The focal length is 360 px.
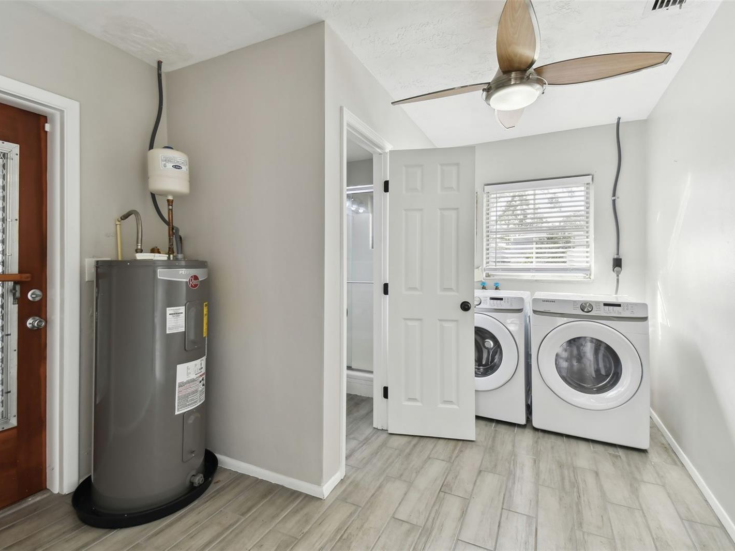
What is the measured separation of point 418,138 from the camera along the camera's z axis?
3309 millimetres

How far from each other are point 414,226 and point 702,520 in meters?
2.17

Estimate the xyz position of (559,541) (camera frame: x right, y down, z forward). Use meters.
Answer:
(0.84, 1.16, 1.54)

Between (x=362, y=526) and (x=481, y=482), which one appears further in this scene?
(x=481, y=482)

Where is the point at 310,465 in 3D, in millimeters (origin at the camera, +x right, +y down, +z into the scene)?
(-301, 1006, 1899)

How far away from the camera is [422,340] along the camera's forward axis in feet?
8.45

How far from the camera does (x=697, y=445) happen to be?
1.94 metres

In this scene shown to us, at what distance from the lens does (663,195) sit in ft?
8.41

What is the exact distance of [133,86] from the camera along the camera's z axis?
219 cm

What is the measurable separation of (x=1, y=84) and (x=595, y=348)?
3.61m

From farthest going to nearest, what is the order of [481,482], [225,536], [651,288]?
[651,288] > [481,482] > [225,536]

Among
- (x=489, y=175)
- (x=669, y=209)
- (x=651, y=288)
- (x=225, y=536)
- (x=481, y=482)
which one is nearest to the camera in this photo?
(x=225, y=536)

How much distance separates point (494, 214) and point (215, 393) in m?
2.99

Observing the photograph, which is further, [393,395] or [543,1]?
[393,395]

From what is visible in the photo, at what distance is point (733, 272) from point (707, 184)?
1.77 feet

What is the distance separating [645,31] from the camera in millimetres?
1911

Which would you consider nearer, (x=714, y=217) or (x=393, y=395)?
(x=714, y=217)

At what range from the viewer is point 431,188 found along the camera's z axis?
255 centimetres

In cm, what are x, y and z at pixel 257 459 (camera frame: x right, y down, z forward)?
(-63, 105, 207)

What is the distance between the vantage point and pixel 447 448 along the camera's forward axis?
238 centimetres

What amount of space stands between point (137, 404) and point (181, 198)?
1260 millimetres

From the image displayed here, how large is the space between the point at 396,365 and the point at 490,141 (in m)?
2.52

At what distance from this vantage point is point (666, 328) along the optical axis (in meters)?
2.50
